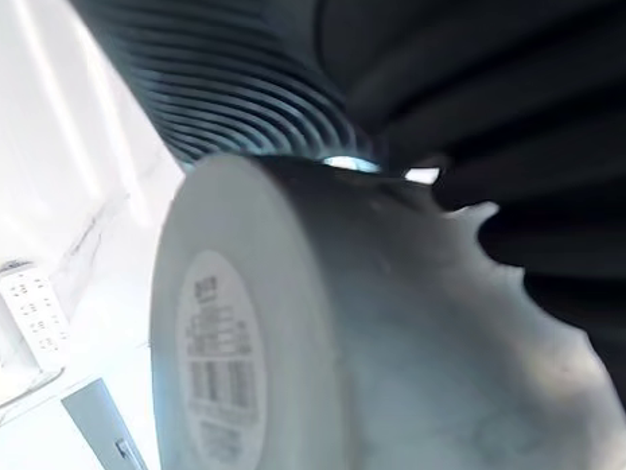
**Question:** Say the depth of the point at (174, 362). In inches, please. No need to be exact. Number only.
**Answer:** 3

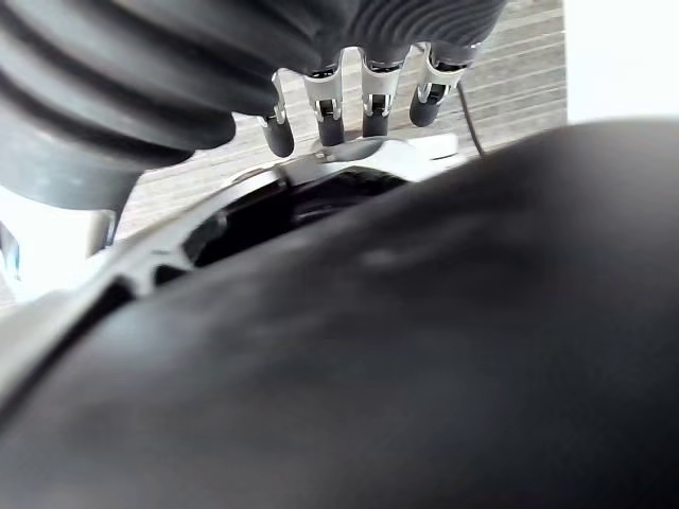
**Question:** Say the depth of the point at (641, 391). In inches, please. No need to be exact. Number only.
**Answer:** 1

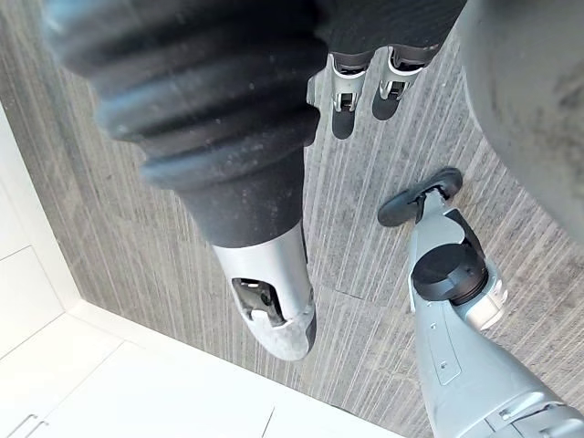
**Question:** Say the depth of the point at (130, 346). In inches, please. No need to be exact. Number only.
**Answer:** 50

